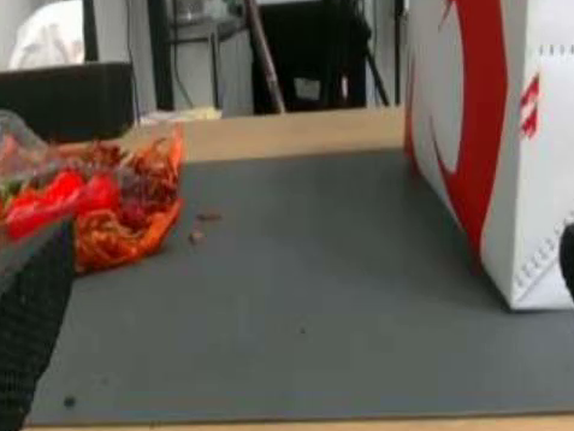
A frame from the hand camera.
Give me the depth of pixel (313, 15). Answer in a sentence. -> The depth is 272.2 cm.
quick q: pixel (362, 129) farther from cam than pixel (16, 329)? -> Yep.
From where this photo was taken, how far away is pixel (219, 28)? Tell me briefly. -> Estimated at 202.0 cm.
